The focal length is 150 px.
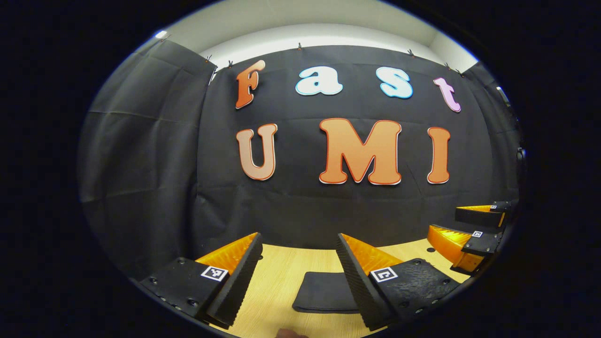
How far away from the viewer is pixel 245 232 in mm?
758

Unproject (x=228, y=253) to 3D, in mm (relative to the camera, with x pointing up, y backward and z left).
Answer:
(-74, -95, 58)

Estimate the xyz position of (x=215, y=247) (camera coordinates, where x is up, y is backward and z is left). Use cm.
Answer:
(-54.7, -75.0, 55.0)

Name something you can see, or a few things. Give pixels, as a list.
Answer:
- wooden table (281, 277)

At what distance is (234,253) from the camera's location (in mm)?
98

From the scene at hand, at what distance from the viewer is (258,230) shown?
2.398 ft

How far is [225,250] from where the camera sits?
0.097 metres

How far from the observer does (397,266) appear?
0.208 feet

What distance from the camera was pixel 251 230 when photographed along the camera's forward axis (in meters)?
0.743

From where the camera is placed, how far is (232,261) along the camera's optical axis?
8.6 centimetres

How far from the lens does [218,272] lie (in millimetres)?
64
